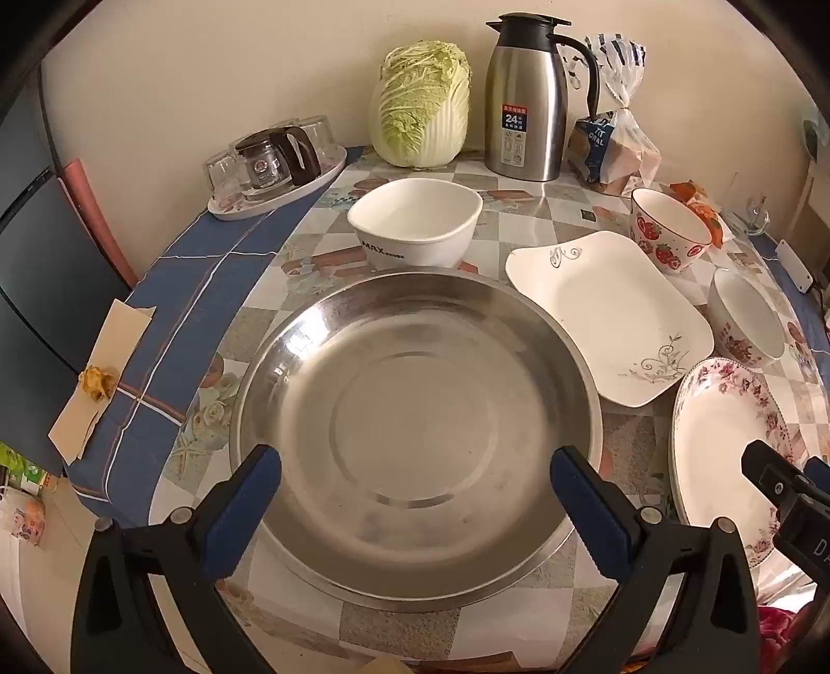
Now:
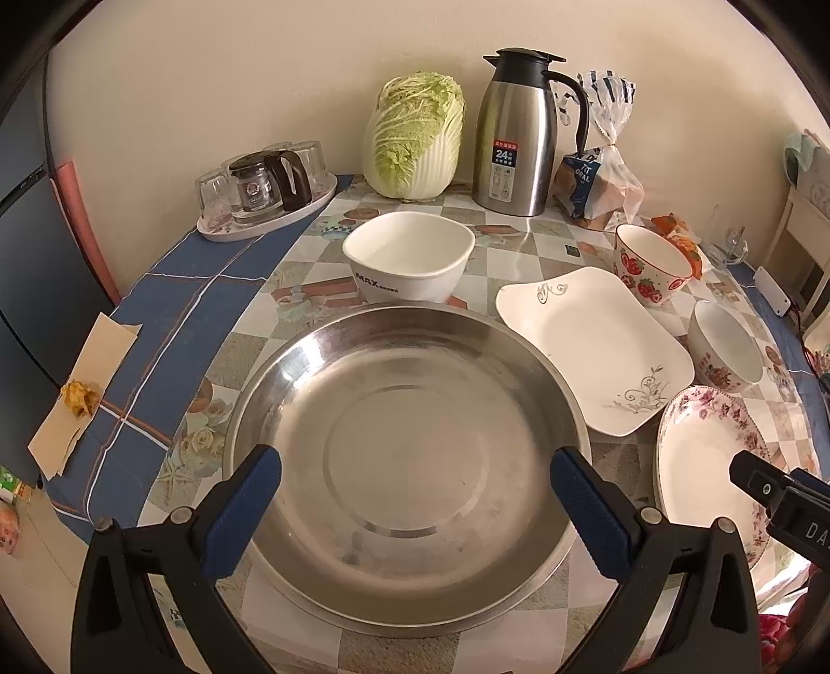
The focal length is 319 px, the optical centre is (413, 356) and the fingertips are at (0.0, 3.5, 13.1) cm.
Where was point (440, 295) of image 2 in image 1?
[450, 260]
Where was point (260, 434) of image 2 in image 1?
[268, 404]
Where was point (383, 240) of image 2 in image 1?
[390, 208]
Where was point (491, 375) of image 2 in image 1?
[502, 341]
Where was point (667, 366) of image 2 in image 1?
[686, 335]
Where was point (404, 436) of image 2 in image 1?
[411, 404]
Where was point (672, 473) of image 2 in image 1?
[688, 449]
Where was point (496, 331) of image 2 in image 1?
[506, 295]
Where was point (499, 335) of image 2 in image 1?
[509, 299]
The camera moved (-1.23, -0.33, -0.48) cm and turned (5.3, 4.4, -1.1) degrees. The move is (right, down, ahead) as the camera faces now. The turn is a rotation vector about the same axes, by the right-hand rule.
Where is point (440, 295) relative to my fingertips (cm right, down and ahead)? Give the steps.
Same point in image 1: (450, 260)
Lens distortion: too large to triangulate
Estimated depth ≈ 26.5 cm
Right of the camera = (x - centre x) · depth / focal length = (440 - 413) · 26.5 / 319 = 2.2 cm
Down from the camera = (y - centre y) · depth / focal length = (295 - 356) · 26.5 / 319 = -5.1 cm
From the fingertips = (right, down, depth) - fingertips = (2.2, -5.1, 26.5) - (0.0, 3.5, 13.1) = (2.2, -8.6, 13.4) cm
Would closing now pinch that exact spot? no
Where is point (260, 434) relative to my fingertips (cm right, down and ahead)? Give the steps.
Same point in image 1: (268, 404)
Lens distortion: too large to triangulate
Estimated depth ≈ 20.1 cm
Right of the camera ≈ -10.7 cm
Down from the camera ≈ 5.5 cm
From the fingertips = (right, down, depth) - fingertips = (-10.7, 5.5, 20.1) - (0.0, 3.5, 13.1) = (-10.7, 2.0, 7.0) cm
Would closing now pinch that exact spot? no
